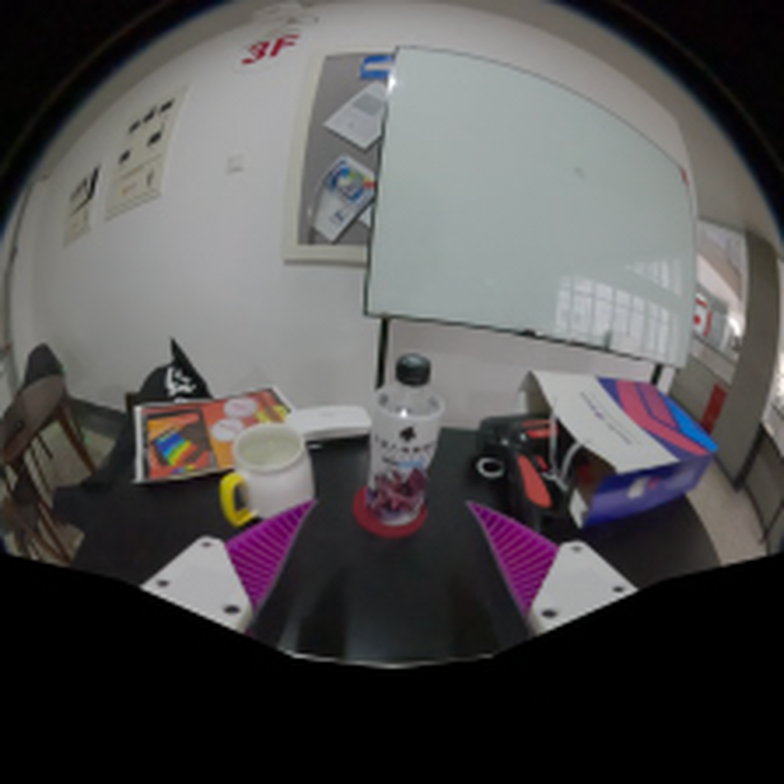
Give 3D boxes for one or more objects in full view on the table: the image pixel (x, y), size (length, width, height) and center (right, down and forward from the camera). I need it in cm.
white mug: [271, 463], [10.7, 8.5, 8.8], [-14.0, 9.7, 32.1] cm

